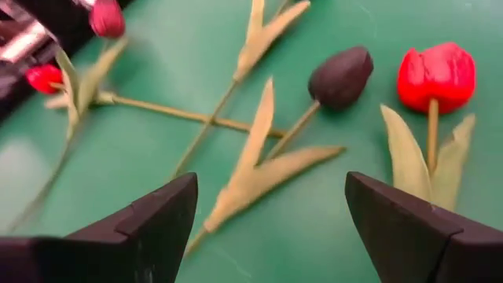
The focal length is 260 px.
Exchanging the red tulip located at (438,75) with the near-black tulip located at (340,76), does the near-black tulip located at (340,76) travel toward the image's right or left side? Right.
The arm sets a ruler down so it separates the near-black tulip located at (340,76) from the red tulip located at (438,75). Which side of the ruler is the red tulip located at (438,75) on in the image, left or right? Right.
